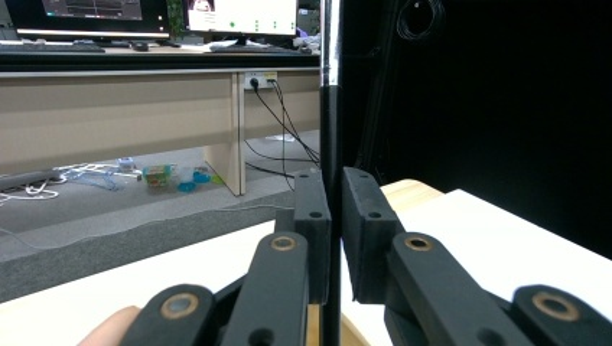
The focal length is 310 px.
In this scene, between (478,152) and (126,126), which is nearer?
(478,152)

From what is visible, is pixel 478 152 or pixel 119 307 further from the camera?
pixel 478 152

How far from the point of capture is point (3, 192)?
1.608 meters

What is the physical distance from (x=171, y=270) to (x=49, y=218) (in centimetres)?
150.2

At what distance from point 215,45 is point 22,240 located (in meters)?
1.195

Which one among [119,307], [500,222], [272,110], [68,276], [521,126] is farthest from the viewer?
[272,110]

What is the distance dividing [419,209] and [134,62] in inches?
30.40

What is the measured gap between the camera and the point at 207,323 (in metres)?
0.055

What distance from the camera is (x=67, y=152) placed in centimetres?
121.5

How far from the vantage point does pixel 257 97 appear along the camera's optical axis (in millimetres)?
1491

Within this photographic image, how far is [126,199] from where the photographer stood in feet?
5.329

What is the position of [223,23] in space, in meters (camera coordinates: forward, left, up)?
(1.584, 0.423, 0.760)

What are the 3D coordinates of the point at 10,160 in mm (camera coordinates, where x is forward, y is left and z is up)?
(1135, 1077, 46)

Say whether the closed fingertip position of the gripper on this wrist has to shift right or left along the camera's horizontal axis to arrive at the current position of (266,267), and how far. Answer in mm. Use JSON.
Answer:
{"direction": "left", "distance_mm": 18}

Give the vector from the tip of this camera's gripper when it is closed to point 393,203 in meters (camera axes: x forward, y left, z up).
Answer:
(0.408, -0.135, -0.044)

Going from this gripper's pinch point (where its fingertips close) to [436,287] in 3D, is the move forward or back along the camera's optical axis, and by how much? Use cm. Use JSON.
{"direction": "back", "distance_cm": 5.7}

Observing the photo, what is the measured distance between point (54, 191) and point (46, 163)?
0.579m

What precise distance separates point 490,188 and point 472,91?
31.9 cm

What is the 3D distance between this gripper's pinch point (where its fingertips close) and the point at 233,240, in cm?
33.4

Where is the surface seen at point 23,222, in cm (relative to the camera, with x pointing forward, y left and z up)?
(140.4, 127.4, -22.3)

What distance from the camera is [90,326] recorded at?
0.955 feet

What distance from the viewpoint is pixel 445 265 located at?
0.205 feet

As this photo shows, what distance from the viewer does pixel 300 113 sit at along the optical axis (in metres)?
1.659

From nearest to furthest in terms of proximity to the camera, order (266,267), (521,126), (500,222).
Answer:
(266,267) → (500,222) → (521,126)

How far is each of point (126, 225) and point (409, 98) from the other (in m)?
1.359

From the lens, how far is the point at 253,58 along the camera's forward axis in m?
1.000

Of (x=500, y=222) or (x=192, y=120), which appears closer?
(x=500, y=222)
